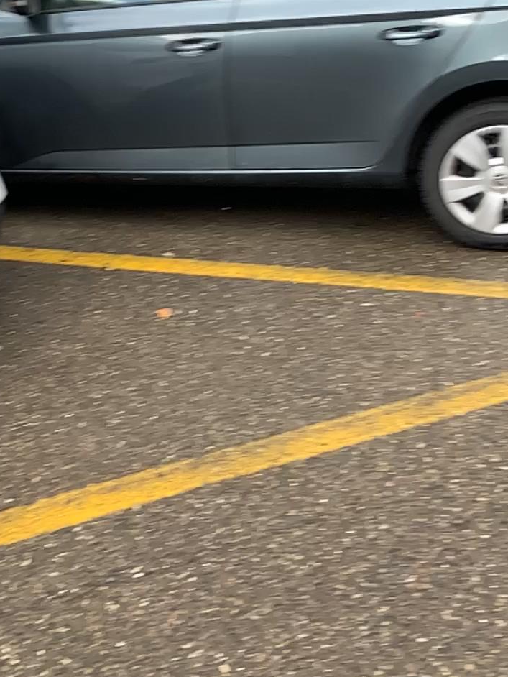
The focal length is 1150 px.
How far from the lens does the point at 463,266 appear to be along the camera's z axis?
4.27 meters

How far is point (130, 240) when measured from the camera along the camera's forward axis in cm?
465

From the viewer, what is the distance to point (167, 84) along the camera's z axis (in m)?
4.47

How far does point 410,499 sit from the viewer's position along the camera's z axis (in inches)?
114

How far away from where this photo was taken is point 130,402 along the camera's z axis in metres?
3.42

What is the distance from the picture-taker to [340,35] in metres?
4.34

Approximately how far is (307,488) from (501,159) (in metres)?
1.88

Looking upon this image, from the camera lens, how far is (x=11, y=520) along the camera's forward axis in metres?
2.84

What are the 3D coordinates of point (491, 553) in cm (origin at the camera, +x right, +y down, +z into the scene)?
(53, 48, 268)

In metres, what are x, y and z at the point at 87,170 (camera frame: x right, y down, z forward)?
(-0.71, -0.71, 4.78)

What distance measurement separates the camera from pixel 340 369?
357cm

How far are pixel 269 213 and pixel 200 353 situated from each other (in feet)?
4.27

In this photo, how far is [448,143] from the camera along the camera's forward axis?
172 inches

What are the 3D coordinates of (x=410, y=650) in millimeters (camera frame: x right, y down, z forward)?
(310, 621, 2395)
